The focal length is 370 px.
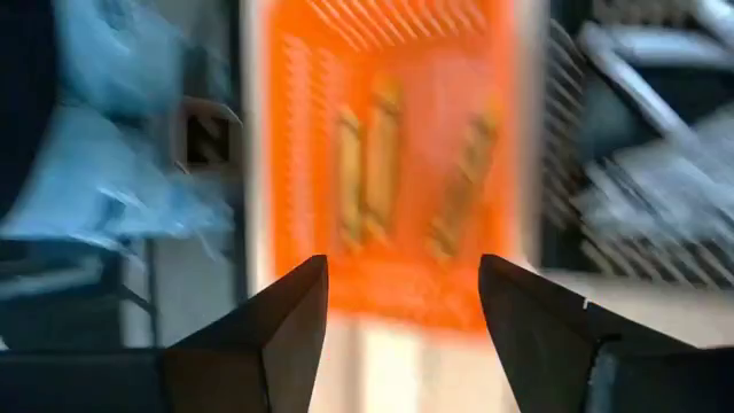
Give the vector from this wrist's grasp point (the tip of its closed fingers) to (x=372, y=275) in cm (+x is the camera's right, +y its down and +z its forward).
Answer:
(-1.2, 2.0, 9.6)

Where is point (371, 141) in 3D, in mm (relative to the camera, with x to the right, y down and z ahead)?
(-2, -38, 219)

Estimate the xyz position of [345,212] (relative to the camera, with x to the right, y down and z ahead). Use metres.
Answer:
(-0.017, 0.004, 0.223)

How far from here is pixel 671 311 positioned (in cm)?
16.0

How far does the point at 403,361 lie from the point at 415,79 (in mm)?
165

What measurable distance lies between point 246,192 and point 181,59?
96mm

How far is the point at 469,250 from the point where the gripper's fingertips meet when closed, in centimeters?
9.6

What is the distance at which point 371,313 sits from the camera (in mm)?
174

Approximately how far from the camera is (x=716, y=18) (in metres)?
0.129

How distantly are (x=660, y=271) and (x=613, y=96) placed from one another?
76 mm

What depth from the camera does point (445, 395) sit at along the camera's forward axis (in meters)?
0.212

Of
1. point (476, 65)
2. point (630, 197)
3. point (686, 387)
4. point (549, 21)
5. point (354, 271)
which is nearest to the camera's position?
point (686, 387)

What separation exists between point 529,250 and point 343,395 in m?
0.173

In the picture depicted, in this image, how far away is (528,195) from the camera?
14.0 centimetres

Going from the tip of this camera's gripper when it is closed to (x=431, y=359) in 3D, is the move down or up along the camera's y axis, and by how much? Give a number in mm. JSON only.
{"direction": "down", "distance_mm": 71}

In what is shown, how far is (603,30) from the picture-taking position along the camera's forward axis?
14.9 cm

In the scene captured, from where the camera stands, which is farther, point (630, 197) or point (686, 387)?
point (630, 197)

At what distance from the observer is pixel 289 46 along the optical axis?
188 millimetres

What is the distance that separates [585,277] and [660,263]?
2.7cm

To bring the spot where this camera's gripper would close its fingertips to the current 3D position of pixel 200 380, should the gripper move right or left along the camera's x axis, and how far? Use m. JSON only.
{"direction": "left", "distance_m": 0.030}

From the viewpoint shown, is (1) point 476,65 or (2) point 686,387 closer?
(2) point 686,387

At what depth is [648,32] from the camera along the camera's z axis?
0.143 m

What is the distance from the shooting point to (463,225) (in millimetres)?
197

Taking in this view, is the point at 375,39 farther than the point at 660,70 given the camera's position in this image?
Yes

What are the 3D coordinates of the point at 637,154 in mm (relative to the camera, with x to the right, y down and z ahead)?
(110, -22, 154)

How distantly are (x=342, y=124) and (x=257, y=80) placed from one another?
0.271 ft

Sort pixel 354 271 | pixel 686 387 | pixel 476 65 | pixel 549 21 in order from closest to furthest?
pixel 686 387 < pixel 549 21 < pixel 476 65 < pixel 354 271
